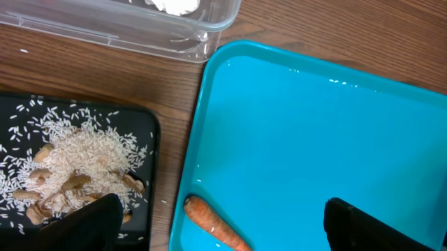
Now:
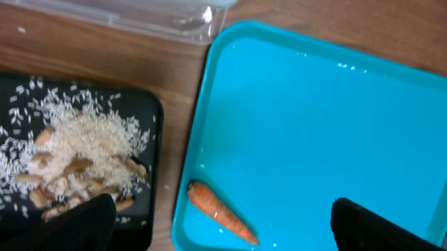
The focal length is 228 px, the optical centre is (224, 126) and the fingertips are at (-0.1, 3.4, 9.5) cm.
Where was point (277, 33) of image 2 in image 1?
[271, 51]
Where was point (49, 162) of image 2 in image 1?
[47, 178]
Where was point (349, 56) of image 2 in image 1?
[341, 72]
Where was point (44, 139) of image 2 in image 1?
[42, 155]
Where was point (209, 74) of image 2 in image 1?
[205, 91]
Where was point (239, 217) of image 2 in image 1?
[237, 231]
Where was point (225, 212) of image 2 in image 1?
[222, 226]
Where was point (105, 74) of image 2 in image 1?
[104, 92]
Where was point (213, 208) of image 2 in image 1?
[210, 222]
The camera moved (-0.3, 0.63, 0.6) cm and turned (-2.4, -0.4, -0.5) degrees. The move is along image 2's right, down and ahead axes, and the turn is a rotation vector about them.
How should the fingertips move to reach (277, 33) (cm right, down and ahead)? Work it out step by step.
Match in image 1: (271, 51)
Lens distortion: small
Without the rotation = (271, 51) rotated by (2.4, 0.4, 0.5) degrees = (274, 41)
Shift in y = 41 − 33 = 8 px, too small to triangulate
Depth ≈ 25.4 cm
Right of the camera ≈ 6.0 cm
Down from the camera ≈ -10.5 cm
Offset = (right, down, depth) − fingertips = (6.0, -10.5, 25.4) − (-0.1, 3.4, 9.5) = (6.1, -13.9, 15.9) cm
Between the fingers? no
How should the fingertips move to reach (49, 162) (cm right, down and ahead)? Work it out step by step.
Match in image 1: (47, 178)
Lens distortion: small
Without the rotation = (47, 178) rotated by (2.4, 0.4, 0.5) degrees = (51, 166)
Shift in y = 166 − 162 = 4 px, too small to triangulate
Depth ≈ 24.4 cm
Right of the camera ≈ -19.1 cm
Down from the camera ≈ 3.9 cm
Offset = (right, down, depth) − fingertips = (-19.1, 3.9, 24.4) − (-0.1, 3.4, 9.5) = (-19.0, 0.5, 14.9) cm
Between the fingers? no
